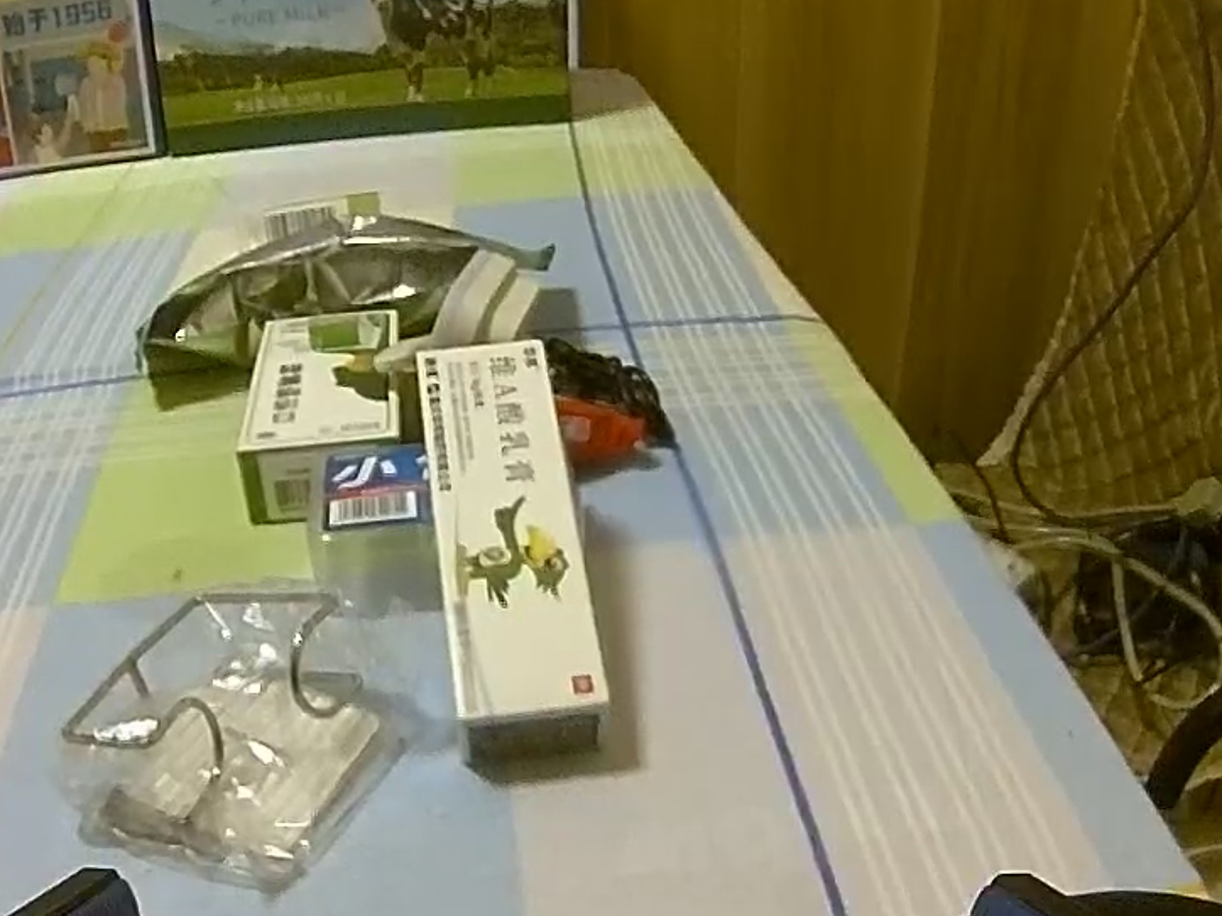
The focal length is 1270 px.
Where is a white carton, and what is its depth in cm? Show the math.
Position in the image: (524, 649)
Endpoints: (438, 558), (579, 540)
Size in the image = √((579 - 438)² + (558 - 540)²) = 142 px
Real size ≈ 4.0 cm
Distance from the camera = focal length · real size / size in the image = 1270 · 4.0 / 142 = 35.8 cm
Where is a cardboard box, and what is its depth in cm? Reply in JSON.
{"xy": [318, 398], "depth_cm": 46.0}
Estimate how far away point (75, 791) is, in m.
0.337
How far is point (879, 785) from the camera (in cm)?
33.5
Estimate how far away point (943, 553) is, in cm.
42.3
